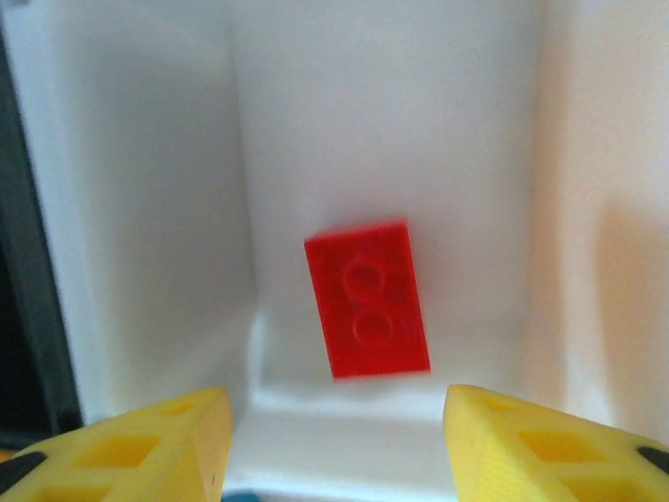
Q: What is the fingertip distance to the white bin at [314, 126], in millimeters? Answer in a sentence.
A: The white bin at [314, 126] is located 93 millimeters from the end effector's fingertips.
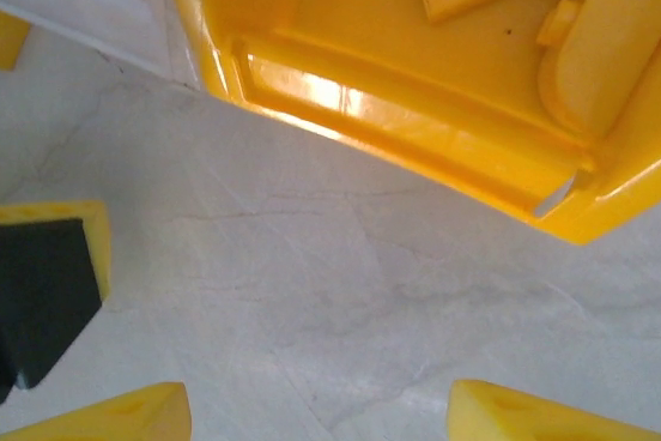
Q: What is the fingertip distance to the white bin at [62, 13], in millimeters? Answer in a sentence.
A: The white bin at [62, 13] is located 146 millimeters from the end effector's fingertips.
